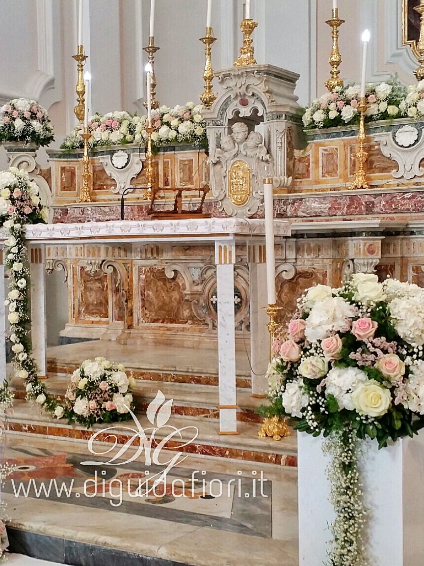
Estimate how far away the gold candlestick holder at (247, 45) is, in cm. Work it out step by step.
Opposite edges: (246, 18), (245, 66)
True size: about 36.1 cm
Size in the image = sqrt((246 - 245)^2 + (66 - 18)^2) = 48 px
Focal length: about 810 px
Depth = focal length * true size / size in the image = 810 * 36.1 / 48 = 609.2 cm
